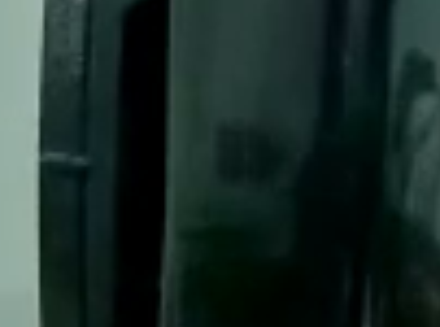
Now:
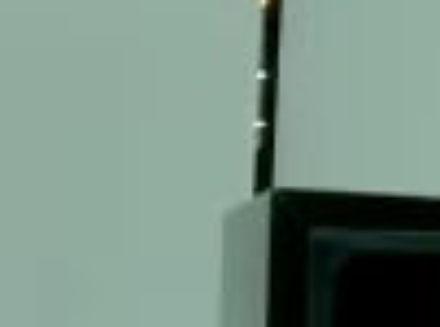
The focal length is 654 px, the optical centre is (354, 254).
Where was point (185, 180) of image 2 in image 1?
hidden
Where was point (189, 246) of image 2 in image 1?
hidden
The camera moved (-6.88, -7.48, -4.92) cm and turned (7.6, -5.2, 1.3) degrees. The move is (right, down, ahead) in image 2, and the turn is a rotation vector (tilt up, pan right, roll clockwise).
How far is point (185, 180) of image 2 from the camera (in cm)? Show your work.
Same point in image 1: hidden, so can't triangulate
Depth by eye: about 97.8 cm
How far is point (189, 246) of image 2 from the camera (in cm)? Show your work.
Same point in image 1: hidden, so can't triangulate
Depth by eye: about 98.2 cm
